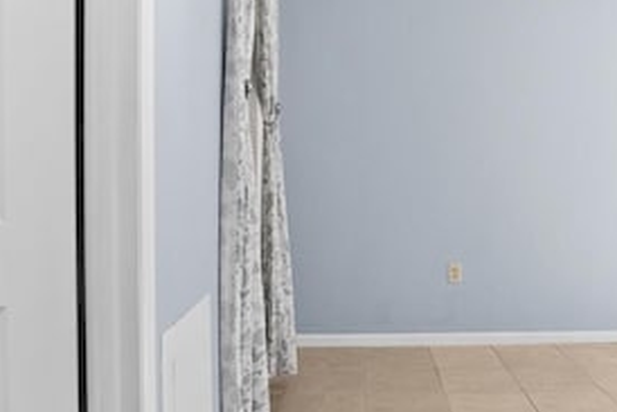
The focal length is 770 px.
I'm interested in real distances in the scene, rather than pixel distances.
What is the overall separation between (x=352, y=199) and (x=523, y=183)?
1.15 metres

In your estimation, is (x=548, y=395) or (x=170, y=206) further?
(x=548, y=395)

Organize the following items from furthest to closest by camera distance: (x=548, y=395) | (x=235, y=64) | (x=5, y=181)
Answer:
1. (x=548, y=395)
2. (x=235, y=64)
3. (x=5, y=181)

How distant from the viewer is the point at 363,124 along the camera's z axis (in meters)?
5.02

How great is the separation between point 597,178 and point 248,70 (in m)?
2.88

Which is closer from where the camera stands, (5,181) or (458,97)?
(5,181)

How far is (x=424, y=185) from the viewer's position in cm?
501

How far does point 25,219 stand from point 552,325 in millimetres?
3987

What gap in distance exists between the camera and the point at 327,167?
5.04m

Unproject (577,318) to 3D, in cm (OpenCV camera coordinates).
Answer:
(180, 75, 495)

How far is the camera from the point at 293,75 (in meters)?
5.02

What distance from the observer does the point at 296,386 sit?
4.16m

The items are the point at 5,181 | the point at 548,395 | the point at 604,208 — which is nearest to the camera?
the point at 5,181

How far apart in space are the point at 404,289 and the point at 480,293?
1.67 ft

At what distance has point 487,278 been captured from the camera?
4998 mm

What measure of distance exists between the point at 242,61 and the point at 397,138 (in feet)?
7.27

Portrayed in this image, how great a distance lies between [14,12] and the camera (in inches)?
69.7

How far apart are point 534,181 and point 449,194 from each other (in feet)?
1.91

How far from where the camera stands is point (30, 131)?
178 centimetres

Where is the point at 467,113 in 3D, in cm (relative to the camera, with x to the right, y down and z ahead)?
(106, -61, 498)

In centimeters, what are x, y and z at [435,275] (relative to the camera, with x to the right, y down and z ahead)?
(85, 46, 501)

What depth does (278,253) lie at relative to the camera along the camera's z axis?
12.9ft

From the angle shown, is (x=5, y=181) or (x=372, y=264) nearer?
(x=5, y=181)
